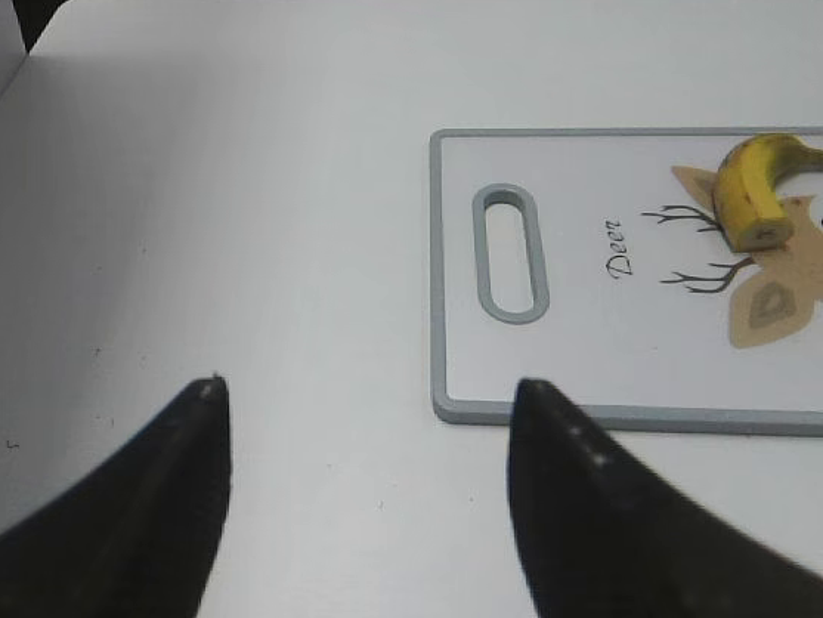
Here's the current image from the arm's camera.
lateral move to align with the grey handle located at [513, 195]: right: 101 mm
lateral move to align with the banana: right: 223 mm
tool tip to the banana along axis: 294 mm
fingers to the grey handle forward along the tool axis: 358 mm
